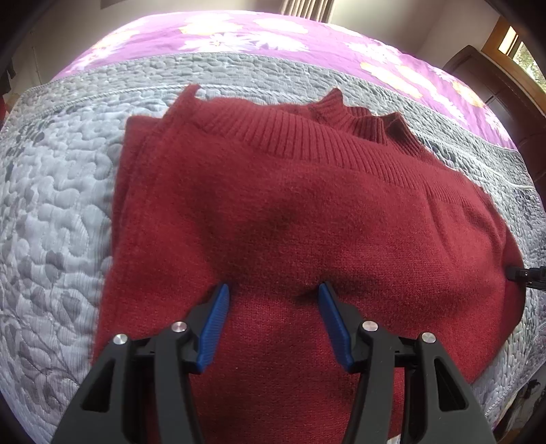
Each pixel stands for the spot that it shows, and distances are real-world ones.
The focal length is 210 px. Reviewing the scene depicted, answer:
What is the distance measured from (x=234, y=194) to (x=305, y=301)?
0.241 feet

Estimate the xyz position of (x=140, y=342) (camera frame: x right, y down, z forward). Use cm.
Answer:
(-5.6, 4.6, 6.6)

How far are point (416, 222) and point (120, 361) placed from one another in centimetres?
20.3

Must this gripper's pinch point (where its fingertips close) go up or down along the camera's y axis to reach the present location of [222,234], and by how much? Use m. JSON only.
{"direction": "up", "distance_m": 0.034}

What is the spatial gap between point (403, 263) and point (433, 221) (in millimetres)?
68

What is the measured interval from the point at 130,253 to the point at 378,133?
10.49 inches

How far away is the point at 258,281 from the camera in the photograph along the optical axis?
112 mm

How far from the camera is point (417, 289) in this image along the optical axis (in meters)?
0.12

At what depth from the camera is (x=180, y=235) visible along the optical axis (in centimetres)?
10.6

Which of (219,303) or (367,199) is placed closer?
(219,303)

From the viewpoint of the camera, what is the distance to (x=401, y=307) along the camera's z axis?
115 mm

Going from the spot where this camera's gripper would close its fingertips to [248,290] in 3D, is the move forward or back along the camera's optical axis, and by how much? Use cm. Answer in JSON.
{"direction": "back", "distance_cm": 2.0}

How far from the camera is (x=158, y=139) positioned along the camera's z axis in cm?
11.3

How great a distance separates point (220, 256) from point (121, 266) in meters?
0.06

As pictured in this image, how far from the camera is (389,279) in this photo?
12.0cm

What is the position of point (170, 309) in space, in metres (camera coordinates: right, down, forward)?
(-0.051, 0.038, 0.090)

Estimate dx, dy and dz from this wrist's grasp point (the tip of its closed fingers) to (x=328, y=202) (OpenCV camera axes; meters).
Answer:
(0.037, -0.054, 0.001)

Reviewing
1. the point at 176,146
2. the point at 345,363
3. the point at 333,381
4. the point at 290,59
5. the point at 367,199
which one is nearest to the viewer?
the point at 345,363

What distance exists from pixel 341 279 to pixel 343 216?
0.133 feet

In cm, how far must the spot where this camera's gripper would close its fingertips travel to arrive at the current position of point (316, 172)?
8.2

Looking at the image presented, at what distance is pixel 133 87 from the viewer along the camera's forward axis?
0.19 m

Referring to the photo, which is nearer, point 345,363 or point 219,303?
point 345,363

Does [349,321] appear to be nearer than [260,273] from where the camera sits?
Yes

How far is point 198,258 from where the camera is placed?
0.11 m

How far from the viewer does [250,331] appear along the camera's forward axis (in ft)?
0.33

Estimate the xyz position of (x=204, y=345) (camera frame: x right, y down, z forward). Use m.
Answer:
(-0.026, 0.044, 0.069)

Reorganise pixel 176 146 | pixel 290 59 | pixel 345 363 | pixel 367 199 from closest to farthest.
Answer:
1. pixel 345 363
2. pixel 176 146
3. pixel 367 199
4. pixel 290 59
